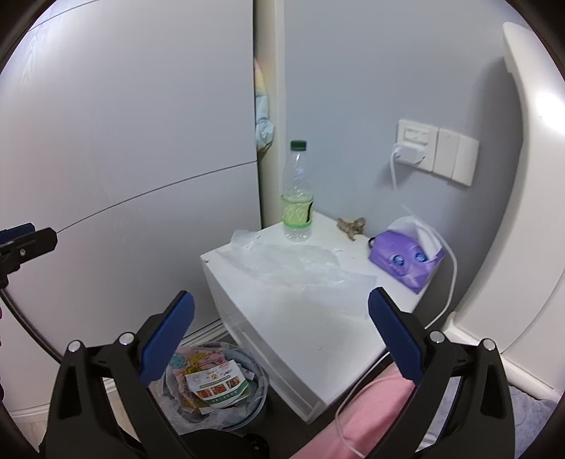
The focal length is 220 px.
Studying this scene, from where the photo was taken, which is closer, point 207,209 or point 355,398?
point 355,398

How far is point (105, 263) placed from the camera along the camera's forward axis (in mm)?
401

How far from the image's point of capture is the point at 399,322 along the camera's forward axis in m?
0.075

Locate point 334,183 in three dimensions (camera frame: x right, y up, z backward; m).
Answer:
(0.135, 0.129, -0.527)

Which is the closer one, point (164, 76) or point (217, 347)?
point (164, 76)

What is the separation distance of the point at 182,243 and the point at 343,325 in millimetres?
460

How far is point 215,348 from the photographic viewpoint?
0.479 meters

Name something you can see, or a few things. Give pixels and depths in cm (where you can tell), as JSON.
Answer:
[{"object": "white nightstand", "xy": [282, 318], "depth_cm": 31.3}, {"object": "wall socket", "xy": [416, 145]}, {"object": "purple tissue pack", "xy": [405, 260], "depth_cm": 34.0}, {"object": "crumpled clear plastic sheet", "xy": [296, 261]}, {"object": "small brown scrap", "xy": [351, 226], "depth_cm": 49.6}]

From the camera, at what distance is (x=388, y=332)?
82 millimetres

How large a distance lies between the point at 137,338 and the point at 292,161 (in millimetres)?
393

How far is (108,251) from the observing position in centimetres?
40.0

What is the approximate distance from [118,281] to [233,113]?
54.5 cm

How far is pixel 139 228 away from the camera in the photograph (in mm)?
445

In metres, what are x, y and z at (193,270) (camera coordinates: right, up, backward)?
(-0.268, -0.111, -0.605)

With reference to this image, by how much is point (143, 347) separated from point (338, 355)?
0.266 m

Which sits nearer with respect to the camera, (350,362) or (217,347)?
(350,362)

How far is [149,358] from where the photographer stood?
0.191ft

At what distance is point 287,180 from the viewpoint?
423 millimetres
